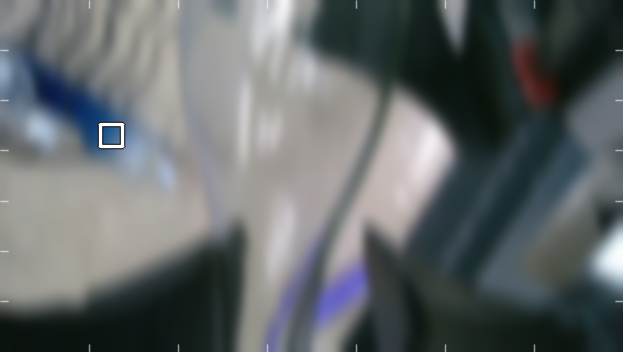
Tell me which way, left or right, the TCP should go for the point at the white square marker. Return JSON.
{"answer": "left"}

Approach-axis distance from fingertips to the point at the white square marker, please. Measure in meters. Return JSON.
{"answer_m": 0.216}

